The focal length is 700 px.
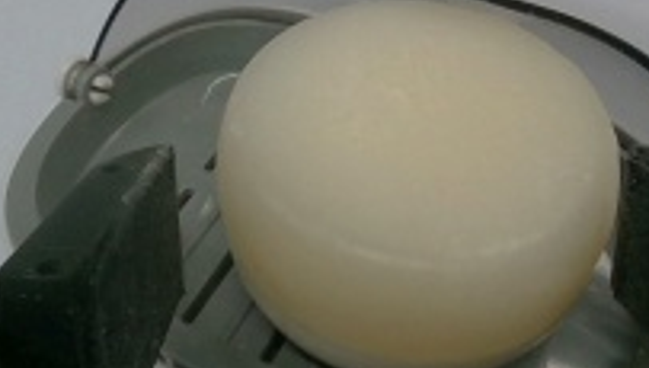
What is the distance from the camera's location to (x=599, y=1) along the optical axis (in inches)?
6.78

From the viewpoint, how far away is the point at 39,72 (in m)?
0.207

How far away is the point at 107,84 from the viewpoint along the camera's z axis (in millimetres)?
142

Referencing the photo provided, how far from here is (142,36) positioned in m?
0.151
